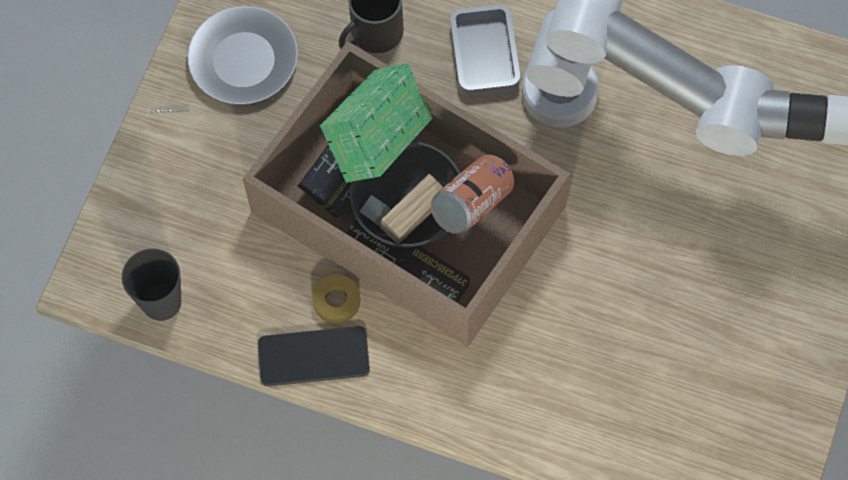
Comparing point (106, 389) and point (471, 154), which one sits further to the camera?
point (106, 389)

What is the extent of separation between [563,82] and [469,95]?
7.42 inches

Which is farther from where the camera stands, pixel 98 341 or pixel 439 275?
pixel 98 341

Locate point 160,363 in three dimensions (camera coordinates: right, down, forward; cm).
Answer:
(-46.5, 21.8, 346.0)

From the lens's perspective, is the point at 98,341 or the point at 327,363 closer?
the point at 327,363

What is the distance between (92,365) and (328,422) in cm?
43.3

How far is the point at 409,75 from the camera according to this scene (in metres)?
2.79

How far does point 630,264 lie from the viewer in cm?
282.5

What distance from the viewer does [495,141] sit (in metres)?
2.78

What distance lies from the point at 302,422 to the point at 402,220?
783 mm

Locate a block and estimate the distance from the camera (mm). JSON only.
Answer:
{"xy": [375, 210], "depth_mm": 2764}

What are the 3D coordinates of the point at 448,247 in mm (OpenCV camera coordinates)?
(35, 11, 2837)

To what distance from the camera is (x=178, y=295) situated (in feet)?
9.02

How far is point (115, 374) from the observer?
3.45m

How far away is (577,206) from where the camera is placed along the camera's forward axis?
286.0cm

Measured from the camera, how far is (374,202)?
276.9 cm

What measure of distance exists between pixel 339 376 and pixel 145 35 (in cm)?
118.1

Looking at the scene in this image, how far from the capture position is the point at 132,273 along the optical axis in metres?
2.75
